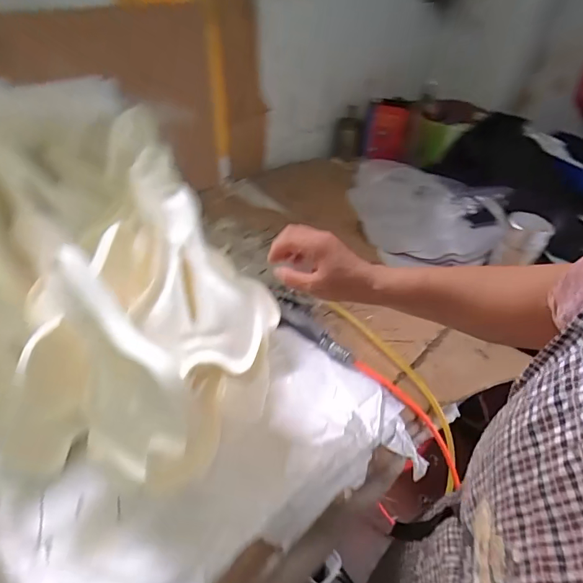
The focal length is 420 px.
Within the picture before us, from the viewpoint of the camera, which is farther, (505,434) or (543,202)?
(543,202)

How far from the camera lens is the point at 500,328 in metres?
0.44

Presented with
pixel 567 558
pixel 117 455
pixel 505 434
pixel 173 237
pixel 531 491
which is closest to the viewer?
pixel 567 558

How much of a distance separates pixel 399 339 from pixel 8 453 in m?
0.60

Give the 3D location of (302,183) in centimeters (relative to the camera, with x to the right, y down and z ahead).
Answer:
(3.0, -30.0, 115.6)

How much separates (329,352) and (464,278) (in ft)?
1.03

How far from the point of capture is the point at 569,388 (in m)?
0.25

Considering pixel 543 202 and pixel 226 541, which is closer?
pixel 226 541

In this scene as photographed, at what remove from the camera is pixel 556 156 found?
3.818ft

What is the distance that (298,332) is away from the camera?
0.74 meters

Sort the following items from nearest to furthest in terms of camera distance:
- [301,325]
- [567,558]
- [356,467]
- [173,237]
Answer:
[567,558], [173,237], [356,467], [301,325]

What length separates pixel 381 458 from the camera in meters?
0.61

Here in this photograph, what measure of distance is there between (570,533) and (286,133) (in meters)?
1.21

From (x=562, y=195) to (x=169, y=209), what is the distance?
110.2 centimetres

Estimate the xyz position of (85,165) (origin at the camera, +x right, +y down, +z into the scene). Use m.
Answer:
(-0.411, -0.251, 0.830)

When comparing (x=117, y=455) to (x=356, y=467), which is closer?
(x=117, y=455)

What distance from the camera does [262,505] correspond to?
1.716 ft

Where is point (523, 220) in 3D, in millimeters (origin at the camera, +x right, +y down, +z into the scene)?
(406, -124, 729)

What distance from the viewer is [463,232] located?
964 millimetres

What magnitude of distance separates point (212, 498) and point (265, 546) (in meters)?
0.09

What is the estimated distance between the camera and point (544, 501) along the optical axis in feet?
0.78

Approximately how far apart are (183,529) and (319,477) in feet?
0.59

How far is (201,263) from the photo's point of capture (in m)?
0.52
